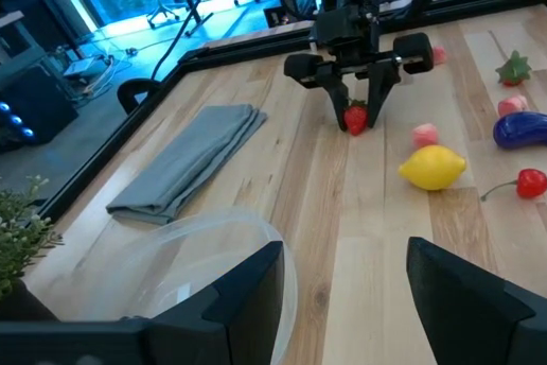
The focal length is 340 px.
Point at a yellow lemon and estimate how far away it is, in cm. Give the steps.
Position in the image: (434, 166)
Edges: (415, 185), (450, 150)
Size in the image = √((450 - 415)² + (185 - 150)²) = 49 px
Real size ≈ 4.7 cm
Distance from the camera = focal length · real size / size in the image = 340 · 4.7 / 49 = 32.6 cm
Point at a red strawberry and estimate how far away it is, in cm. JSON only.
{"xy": [356, 111], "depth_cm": 44.4}
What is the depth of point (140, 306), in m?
0.332
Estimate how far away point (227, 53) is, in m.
0.768
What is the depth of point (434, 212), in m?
0.329
